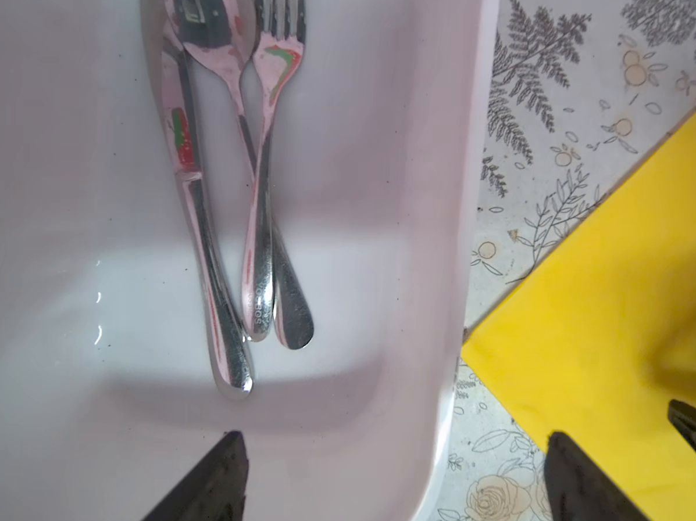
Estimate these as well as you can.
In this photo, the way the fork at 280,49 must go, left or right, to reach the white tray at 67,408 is left.
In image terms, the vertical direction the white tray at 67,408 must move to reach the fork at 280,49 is up.
